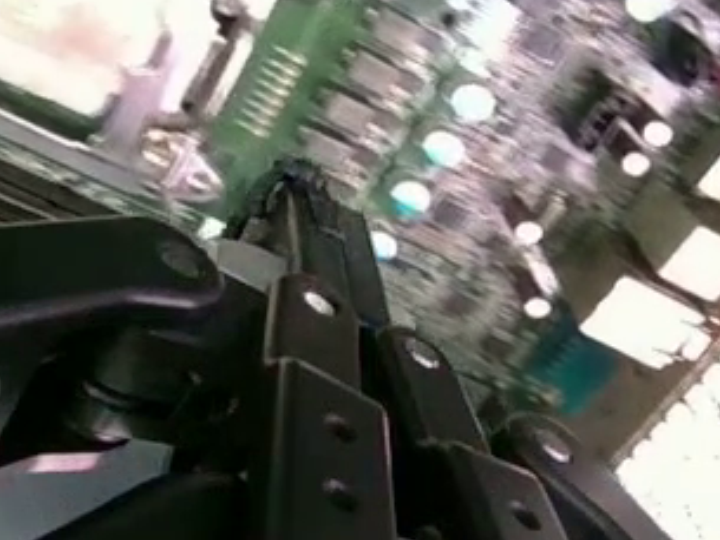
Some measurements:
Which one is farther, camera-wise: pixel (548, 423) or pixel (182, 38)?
Pixel (182, 38), it's more distant.
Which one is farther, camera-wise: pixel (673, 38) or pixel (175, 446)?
Pixel (673, 38), it's more distant.
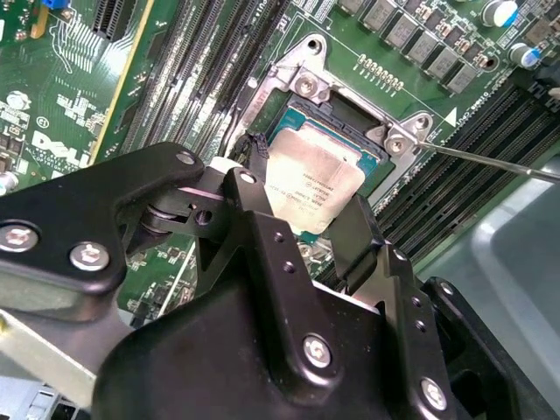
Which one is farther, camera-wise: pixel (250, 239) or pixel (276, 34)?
Pixel (276, 34), it's more distant.
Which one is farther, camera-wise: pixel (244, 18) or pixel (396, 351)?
Pixel (244, 18), it's more distant.
